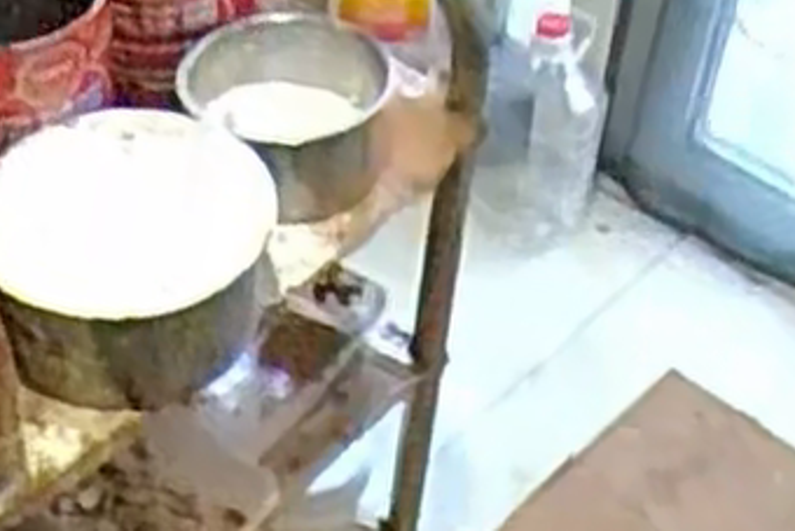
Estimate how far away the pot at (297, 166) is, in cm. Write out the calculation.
Edges: (175, 89), (394, 89)
Physical span ~ 15.4 cm
Apparent span = 394 - 175 = 219 px
Focal length ~ 1620 px
Distance from the camera = focal length * physical span / apparent span = 1620 * 15.4 / 219 = 113.9 cm
